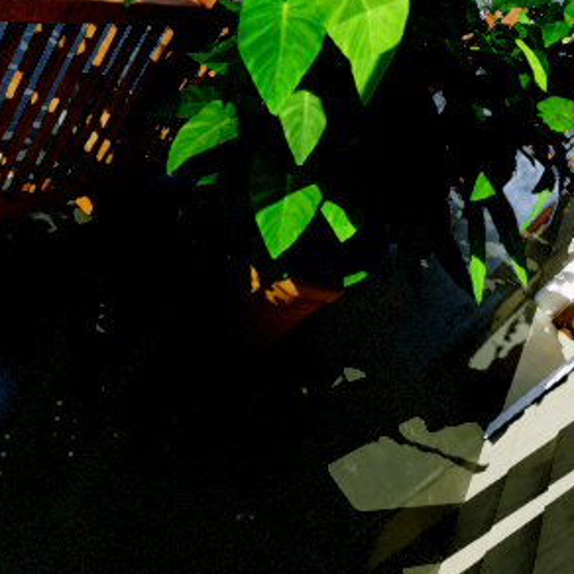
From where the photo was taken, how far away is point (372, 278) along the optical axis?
10.6ft

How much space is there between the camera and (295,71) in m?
1.03

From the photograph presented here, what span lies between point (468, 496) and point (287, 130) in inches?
67.9

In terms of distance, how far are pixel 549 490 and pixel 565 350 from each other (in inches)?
85.1

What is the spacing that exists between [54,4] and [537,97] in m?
1.24

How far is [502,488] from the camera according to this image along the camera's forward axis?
7.75ft

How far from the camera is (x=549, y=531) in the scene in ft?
5.96

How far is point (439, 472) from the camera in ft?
8.45

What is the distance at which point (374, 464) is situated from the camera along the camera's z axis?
2.41 meters

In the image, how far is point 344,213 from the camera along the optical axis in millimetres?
1591

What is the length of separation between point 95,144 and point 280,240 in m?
0.90

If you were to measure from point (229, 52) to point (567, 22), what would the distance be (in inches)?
107

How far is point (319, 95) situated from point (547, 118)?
0.69 m

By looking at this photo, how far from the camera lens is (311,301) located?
2208mm

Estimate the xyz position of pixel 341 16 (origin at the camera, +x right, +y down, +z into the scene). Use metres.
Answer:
(0.10, -0.48, 1.05)

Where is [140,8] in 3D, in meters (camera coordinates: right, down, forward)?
(-0.40, -0.76, 1.61)

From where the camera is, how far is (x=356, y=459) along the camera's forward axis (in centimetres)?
238

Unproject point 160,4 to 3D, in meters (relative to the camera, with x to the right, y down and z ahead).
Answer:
(-0.36, -0.79, 1.66)
